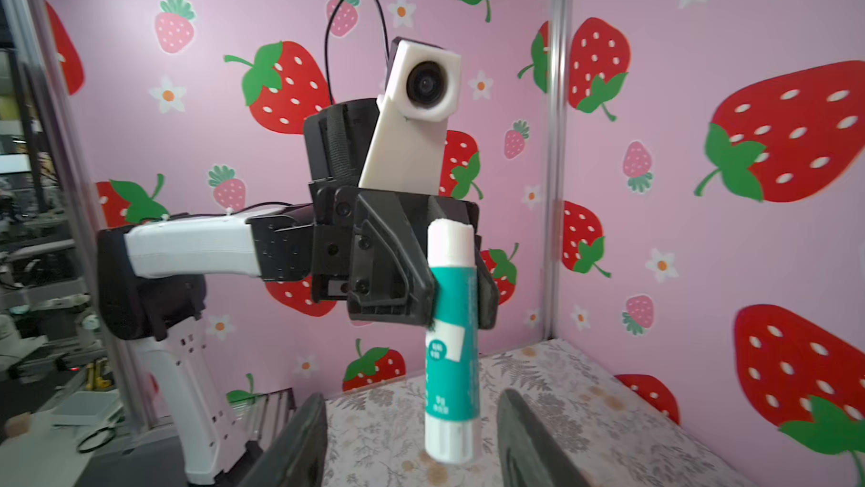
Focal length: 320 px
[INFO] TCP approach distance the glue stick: 3.1 cm
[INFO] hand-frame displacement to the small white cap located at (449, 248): 1.6 cm to the right; 1.8 cm up; 5.9 cm forward
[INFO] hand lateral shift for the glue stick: 1.6 cm to the right
